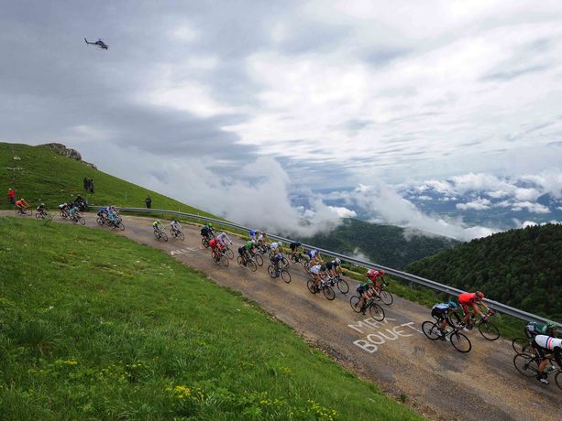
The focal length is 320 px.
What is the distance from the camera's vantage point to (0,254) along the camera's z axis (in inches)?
494

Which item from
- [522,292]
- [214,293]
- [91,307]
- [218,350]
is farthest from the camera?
[522,292]

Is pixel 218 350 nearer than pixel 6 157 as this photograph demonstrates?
Yes

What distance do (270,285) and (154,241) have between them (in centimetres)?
1615

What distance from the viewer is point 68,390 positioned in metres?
5.12

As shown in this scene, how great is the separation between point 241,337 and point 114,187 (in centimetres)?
6837

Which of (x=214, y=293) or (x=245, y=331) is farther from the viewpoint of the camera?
(x=214, y=293)

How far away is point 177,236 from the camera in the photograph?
112 feet

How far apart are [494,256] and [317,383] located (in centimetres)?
8563

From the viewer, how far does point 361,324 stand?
1671 cm

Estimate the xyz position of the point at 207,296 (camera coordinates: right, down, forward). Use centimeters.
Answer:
(-391, 463, 1695)

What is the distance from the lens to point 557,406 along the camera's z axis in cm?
1068

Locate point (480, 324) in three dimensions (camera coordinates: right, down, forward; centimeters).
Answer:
(957, 548, 1511)

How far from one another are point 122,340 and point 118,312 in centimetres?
303

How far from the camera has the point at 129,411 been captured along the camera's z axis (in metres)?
4.95

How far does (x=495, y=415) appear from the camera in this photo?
10.4m

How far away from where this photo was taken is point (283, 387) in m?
6.77

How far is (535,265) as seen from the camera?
65.2m

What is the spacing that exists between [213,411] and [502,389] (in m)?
11.7

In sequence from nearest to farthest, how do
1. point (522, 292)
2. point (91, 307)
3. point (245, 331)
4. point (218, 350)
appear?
point (218, 350) < point (91, 307) < point (245, 331) < point (522, 292)

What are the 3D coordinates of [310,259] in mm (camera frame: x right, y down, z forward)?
(2164, 3634, 23373)

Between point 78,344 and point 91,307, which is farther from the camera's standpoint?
point 91,307

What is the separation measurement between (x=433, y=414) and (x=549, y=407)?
4056 mm
